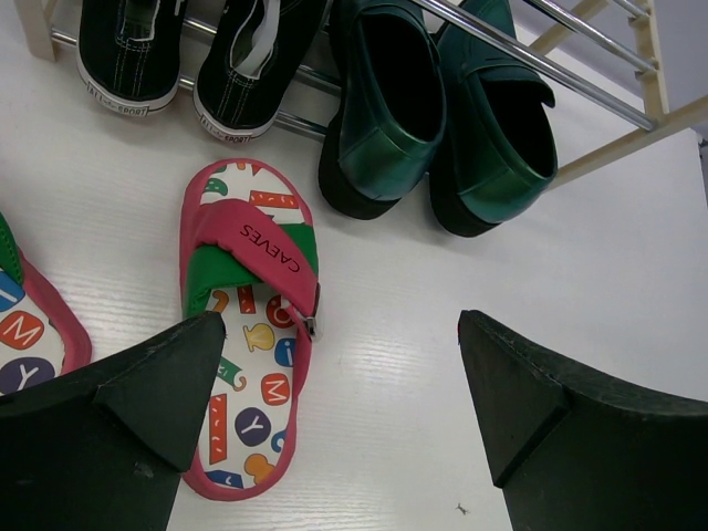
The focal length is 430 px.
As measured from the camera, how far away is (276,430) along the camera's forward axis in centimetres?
30.7

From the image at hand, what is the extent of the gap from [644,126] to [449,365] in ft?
0.868

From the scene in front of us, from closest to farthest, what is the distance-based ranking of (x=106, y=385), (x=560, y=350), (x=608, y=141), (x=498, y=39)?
(x=106, y=385) → (x=498, y=39) → (x=560, y=350) → (x=608, y=141)

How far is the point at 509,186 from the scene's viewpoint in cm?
36.2

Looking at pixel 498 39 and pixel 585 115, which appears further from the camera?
pixel 585 115

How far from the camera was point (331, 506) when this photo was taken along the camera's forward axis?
34.8cm

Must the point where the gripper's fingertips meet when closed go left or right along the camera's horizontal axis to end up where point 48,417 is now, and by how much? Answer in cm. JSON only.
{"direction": "left", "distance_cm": 4.3}

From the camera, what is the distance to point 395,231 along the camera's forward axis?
17.17 inches

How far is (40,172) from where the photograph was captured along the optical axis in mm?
308

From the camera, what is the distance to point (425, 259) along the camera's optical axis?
446 millimetres

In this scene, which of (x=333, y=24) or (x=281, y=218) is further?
(x=333, y=24)

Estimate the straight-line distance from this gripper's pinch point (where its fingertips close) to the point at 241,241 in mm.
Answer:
150

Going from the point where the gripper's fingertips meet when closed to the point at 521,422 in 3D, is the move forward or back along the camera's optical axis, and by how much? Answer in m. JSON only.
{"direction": "back", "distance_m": 0.053}

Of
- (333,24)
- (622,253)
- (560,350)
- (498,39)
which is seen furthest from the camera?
(622,253)

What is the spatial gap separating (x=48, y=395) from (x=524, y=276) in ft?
1.633

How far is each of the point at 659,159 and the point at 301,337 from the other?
716 mm

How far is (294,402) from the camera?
322mm

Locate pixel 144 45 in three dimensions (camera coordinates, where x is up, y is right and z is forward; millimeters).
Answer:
(138, -130, 261)

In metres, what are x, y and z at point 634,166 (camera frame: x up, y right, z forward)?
(0.164, 0.433, 0.669)

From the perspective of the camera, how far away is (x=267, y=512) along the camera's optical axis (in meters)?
0.326

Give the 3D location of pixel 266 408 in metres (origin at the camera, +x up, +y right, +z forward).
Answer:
(-0.098, -0.065, 0.308)

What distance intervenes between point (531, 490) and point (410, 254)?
0.353 m

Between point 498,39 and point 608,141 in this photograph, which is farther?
point 608,141

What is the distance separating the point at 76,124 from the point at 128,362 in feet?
1.015

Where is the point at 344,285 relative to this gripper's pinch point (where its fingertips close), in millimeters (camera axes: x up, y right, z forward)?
(3, -6, 248)

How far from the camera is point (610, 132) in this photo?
25.92 inches
